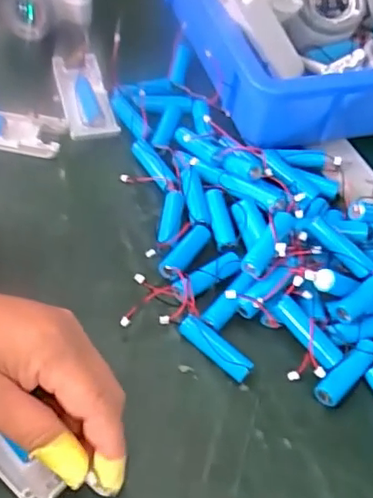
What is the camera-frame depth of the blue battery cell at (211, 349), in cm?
35.6
